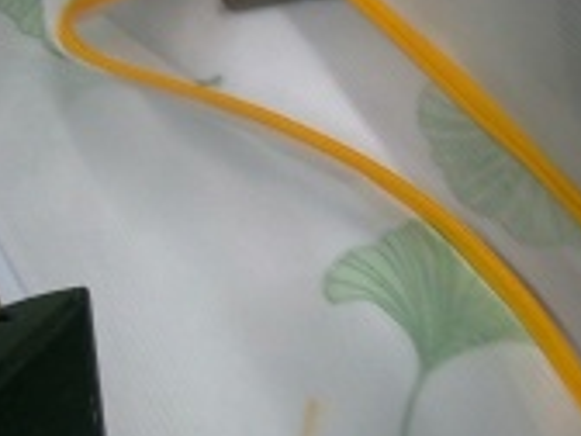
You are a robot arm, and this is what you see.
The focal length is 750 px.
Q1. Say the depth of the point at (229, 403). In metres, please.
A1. I'd estimate 0.161 m.

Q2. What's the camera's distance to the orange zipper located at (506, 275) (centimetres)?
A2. I'd estimate 15.1 cm.

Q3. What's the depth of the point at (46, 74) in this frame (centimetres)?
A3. Depth: 20.6 cm.

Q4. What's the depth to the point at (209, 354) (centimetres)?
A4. It's 16.6 cm away.

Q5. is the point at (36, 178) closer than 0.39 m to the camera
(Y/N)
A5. Y

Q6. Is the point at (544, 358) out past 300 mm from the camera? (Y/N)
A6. N

